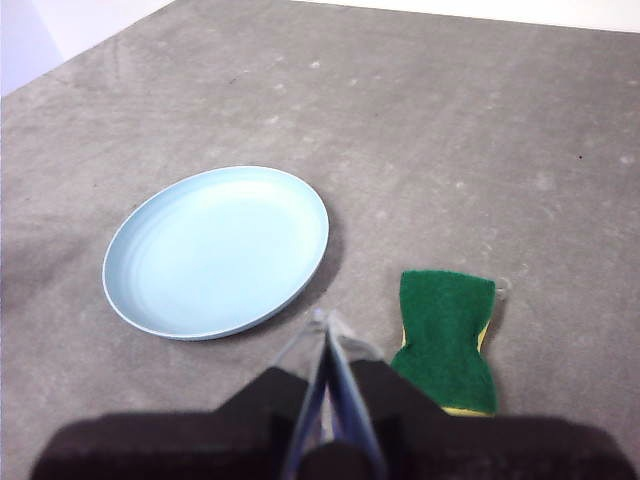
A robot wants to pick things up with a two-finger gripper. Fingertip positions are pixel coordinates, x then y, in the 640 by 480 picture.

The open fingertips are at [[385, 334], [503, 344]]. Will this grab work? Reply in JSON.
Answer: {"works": true}

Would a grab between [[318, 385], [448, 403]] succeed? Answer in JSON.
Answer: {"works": false, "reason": "finger_hits_object"}

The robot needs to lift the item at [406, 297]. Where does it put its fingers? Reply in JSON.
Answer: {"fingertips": [[387, 341], [498, 357]]}

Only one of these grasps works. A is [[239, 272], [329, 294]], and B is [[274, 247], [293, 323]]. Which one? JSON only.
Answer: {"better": "A", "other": "off_balance"}

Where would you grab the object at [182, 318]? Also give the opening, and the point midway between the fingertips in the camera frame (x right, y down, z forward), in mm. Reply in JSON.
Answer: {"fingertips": [[234, 273], [320, 306]], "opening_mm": 87, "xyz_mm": [-44, 43, 378]}

